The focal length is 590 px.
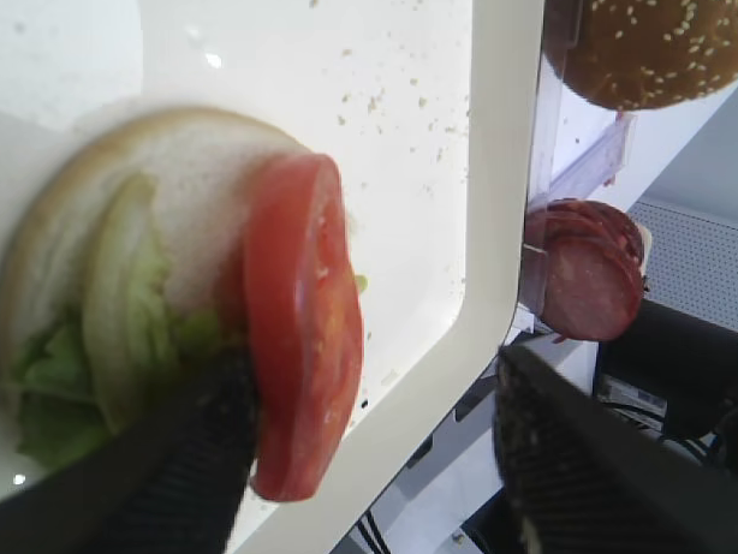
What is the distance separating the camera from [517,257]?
0.266 meters

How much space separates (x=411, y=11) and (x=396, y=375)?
15.3cm

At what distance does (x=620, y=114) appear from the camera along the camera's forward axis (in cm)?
38.1

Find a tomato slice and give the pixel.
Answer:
[305, 329]

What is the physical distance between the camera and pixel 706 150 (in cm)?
160.9

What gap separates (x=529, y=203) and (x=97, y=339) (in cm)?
19.1

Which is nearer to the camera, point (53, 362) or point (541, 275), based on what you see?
point (53, 362)

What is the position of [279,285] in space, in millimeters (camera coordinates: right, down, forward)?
(-17, 2, 111)

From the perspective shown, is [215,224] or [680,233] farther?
[680,233]

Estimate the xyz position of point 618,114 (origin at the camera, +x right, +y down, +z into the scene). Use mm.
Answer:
(162, -105, 379)

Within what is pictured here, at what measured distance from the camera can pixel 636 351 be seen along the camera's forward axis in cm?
44.9

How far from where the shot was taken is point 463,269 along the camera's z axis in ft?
0.928

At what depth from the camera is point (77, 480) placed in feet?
0.238

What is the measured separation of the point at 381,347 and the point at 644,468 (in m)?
0.177

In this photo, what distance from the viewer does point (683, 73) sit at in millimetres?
205

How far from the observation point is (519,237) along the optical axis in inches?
10.23

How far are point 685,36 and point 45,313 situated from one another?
0.675 feet

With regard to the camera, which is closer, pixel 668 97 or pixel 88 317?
pixel 88 317
